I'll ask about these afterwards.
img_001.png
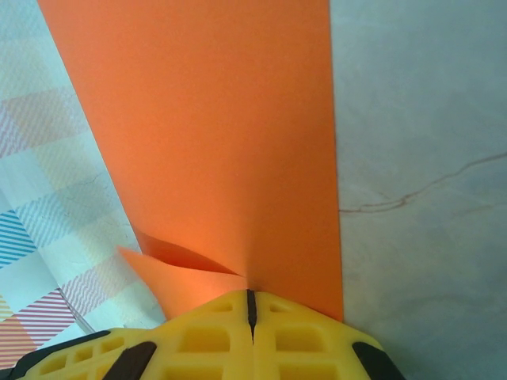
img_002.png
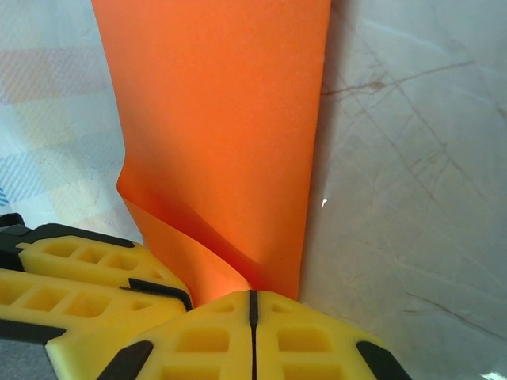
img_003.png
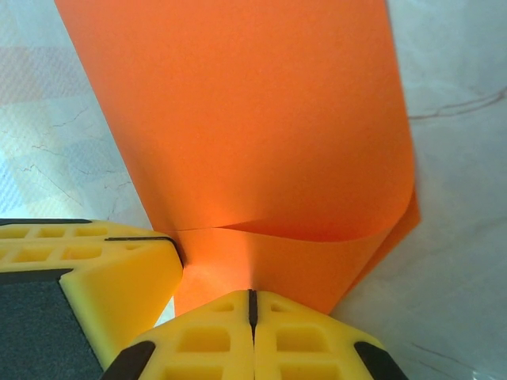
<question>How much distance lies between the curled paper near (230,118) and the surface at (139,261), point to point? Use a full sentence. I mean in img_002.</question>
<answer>The segment joining the curled paper near (230,118) and the surface at (139,261) has a length of 7 cm.</answer>
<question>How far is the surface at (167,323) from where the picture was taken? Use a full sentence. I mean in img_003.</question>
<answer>The z-distance from the camera to the surface at (167,323) is 7 cm.</answer>
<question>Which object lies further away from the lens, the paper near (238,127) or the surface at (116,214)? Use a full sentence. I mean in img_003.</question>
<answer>Between the paper near (238,127) and the surface at (116,214), the object deeper in the scene is the surface at (116,214).</answer>
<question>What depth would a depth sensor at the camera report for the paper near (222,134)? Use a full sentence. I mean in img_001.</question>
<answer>The camera's distance to the paper near (222,134) comes out to 7 cm.</answer>
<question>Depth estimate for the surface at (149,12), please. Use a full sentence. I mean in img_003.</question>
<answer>From the lens, the surface at (149,12) is about 8 cm away.</answer>
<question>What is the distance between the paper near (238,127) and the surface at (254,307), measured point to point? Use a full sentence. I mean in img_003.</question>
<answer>distance from the paper near (238,127) to the surface at (254,307) is roughly 4 cm</answer>
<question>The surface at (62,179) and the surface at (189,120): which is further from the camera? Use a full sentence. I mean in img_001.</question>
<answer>Of the pair the surface at (62,179) and the surface at (189,120), the one farther out is the surface at (62,179).</answer>
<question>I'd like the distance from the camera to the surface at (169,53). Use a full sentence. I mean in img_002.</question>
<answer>The surface at (169,53) lies at roughly 9 cm from the camera.</answer>
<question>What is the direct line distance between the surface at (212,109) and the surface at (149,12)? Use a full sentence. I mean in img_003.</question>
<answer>The Euclidean distance from the surface at (212,109) to the surface at (149,12) measures 3 cm.</answer>
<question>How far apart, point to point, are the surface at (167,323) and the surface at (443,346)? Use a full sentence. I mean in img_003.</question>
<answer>The 3D distance between the surface at (167,323) and the surface at (443,346) comes to 6 cm.</answer>
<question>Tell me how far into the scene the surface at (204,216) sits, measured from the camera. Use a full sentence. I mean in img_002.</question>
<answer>The camera is separated from the surface at (204,216) by 10 cm.</answer>
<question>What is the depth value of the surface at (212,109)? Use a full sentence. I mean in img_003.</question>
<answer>Measured from the camera, the surface at (212,109) is 8 cm away.</answer>
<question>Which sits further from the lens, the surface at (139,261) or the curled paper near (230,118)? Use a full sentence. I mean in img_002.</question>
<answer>Measured from the camera, the farther of the curled paper near (230,118) and the surface at (139,261) is the surface at (139,261).</answer>
